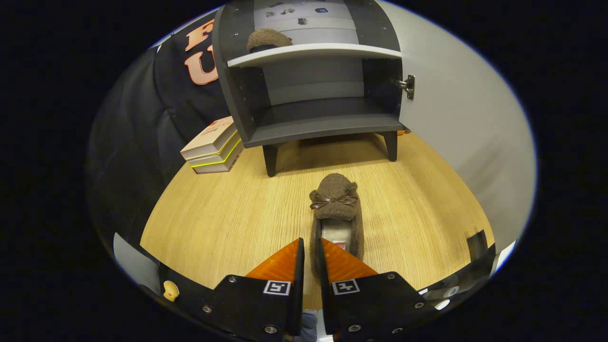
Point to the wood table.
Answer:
(213, 213)

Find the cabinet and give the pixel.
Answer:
[308, 85]

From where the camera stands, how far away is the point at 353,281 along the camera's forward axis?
63 mm

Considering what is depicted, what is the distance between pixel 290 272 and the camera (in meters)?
0.084

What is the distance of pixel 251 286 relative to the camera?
5.9 cm

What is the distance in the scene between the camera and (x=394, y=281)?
55 millimetres

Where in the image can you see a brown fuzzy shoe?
(337, 213)

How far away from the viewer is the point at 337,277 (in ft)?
0.248
